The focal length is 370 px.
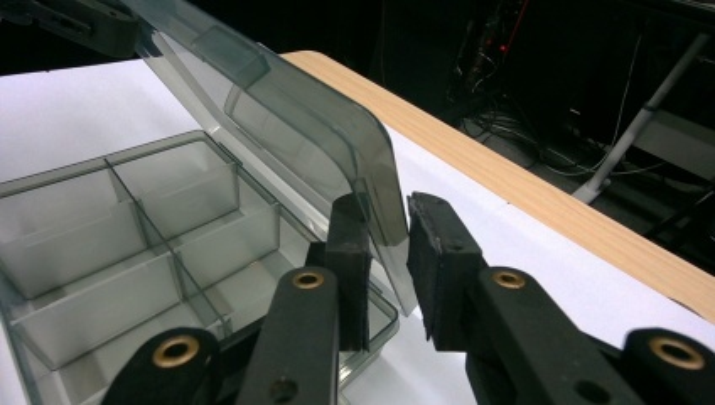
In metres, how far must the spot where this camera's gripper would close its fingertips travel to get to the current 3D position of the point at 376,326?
0.079

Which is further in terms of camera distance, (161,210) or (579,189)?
(579,189)

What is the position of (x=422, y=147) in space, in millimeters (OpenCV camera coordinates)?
(71, -59, 402)

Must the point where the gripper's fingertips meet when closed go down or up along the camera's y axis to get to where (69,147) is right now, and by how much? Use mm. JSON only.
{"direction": "up", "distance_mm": 50}

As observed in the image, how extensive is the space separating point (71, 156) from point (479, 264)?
12.89 inches

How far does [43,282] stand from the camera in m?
0.191

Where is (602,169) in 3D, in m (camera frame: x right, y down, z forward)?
(0.951, -0.124, 1.408)

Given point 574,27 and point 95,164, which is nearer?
point 95,164

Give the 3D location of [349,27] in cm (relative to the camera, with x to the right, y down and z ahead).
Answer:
(-2.7, -65.5, 137.7)

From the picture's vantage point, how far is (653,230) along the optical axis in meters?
1.025

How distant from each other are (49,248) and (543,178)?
5.329 ft

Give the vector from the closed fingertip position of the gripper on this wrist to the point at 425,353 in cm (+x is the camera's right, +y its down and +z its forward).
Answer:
(2.9, 7.8, 9.1)

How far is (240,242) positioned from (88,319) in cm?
7.8

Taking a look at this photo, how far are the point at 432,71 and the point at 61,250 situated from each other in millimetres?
1510

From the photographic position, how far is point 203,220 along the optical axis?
24.9cm

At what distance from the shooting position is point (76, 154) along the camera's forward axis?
0.286 metres

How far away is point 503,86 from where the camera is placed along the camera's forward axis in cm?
184.3

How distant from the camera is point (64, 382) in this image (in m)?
0.167

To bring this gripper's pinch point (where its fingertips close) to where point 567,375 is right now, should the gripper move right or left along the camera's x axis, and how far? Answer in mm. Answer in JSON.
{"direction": "right", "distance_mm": 18}

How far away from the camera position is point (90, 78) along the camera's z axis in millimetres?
373

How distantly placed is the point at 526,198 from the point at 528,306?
33.0cm

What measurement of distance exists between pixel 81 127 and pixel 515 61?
1.855m

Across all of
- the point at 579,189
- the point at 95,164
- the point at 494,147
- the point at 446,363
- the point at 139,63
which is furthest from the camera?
the point at 494,147

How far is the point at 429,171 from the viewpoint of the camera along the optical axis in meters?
0.335

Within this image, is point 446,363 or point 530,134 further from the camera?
point 530,134

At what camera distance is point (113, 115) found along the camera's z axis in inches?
13.04

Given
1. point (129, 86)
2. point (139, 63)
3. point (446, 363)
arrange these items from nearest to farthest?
point (446, 363) → point (129, 86) → point (139, 63)
